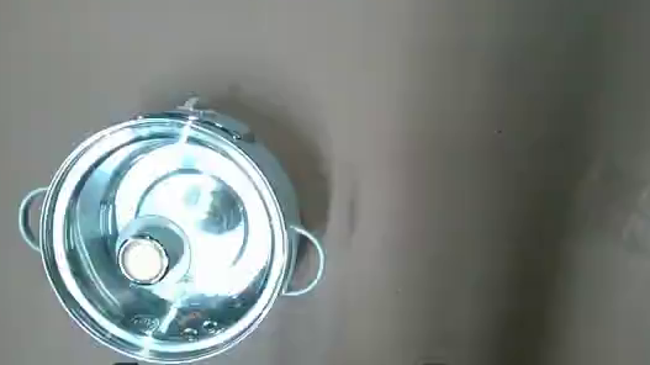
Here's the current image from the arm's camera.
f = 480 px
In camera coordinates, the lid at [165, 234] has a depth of 42.9 centimetres.
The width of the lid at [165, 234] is 24.3 centimetres.
